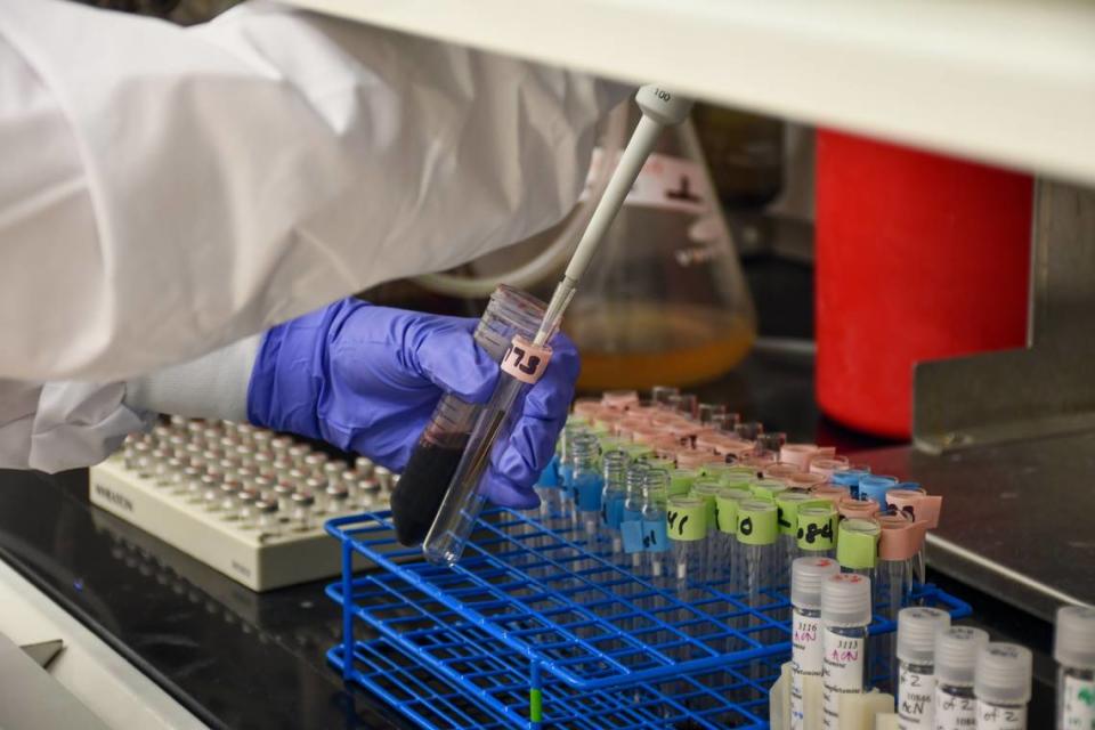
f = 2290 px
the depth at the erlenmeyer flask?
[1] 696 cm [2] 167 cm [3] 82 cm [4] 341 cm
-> 2
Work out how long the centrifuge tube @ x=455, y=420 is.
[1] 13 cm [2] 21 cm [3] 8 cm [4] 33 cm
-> 1
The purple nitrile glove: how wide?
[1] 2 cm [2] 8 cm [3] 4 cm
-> 2
